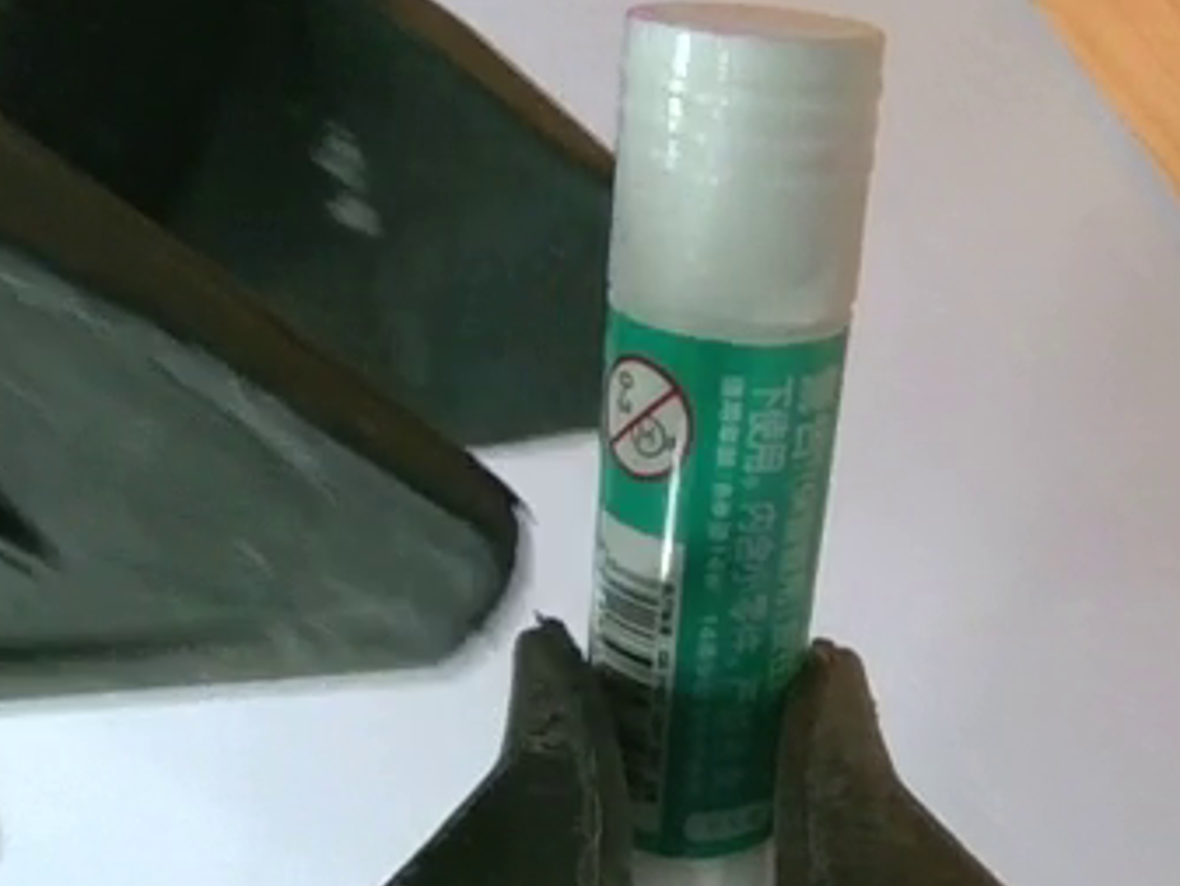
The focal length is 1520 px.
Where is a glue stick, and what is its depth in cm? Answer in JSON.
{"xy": [751, 82], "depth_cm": 10.5}
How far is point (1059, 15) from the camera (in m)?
0.724
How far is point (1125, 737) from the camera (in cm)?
70.6
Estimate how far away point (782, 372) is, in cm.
11.3
